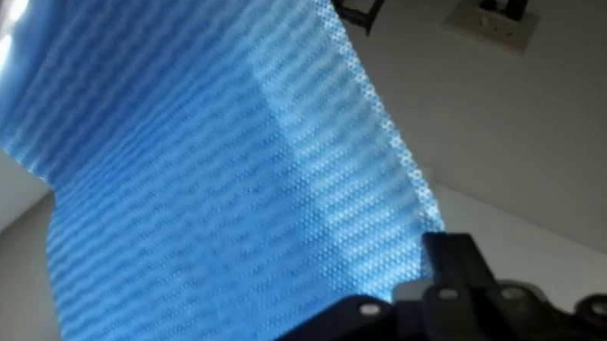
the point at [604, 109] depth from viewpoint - 26in.
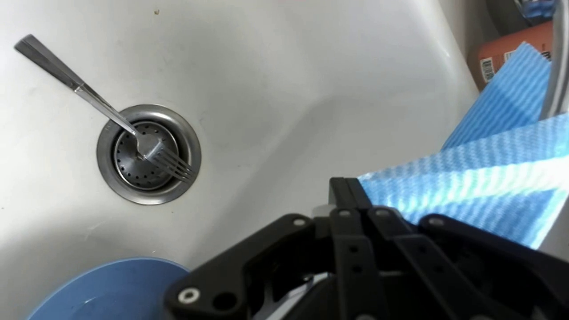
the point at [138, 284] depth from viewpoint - 13in.
